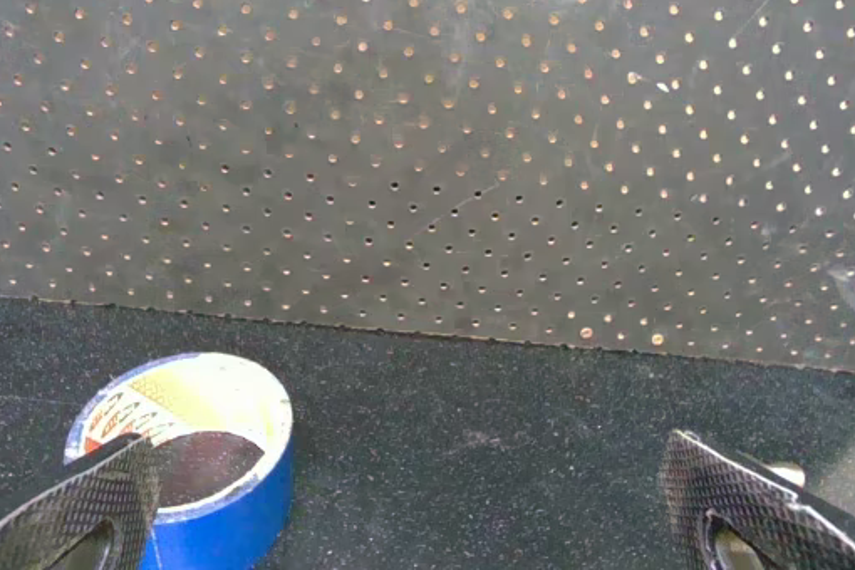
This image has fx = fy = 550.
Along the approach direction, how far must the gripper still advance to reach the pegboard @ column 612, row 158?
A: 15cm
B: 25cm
B

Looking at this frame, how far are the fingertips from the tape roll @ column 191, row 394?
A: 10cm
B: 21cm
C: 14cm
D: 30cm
B

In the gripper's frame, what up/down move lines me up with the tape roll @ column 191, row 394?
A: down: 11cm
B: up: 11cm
A

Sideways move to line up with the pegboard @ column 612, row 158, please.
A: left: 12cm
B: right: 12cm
B

